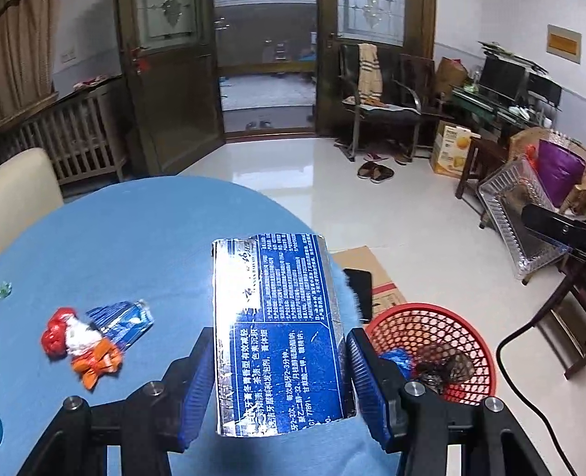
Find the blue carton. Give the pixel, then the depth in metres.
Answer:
(281, 328), 0.110 metres

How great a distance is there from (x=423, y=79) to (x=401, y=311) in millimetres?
2751

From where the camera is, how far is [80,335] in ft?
0.942

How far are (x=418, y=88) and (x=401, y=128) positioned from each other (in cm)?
48.7

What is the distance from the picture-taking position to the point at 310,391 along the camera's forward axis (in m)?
0.098

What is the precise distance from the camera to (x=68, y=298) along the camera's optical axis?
1.227ft

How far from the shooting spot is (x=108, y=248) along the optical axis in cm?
47.9

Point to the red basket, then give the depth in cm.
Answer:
(434, 341), 44.7 cm

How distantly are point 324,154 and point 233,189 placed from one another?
6.123ft

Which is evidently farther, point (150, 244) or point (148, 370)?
point (150, 244)

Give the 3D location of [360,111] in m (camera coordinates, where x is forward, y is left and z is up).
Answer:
(1.956, -0.512, 0.959)

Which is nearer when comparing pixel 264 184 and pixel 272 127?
pixel 264 184

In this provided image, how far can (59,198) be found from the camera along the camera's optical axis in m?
0.833

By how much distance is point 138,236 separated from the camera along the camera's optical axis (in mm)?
506

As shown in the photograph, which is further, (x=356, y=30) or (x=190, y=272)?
(x=356, y=30)

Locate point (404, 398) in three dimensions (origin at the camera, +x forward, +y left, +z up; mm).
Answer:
(71, -34, -48)

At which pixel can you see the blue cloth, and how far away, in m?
(119, 231), 0.522 m

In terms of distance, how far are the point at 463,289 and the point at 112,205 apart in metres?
1.462

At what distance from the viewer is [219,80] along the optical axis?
7.226 ft

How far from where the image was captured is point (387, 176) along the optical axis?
2028mm
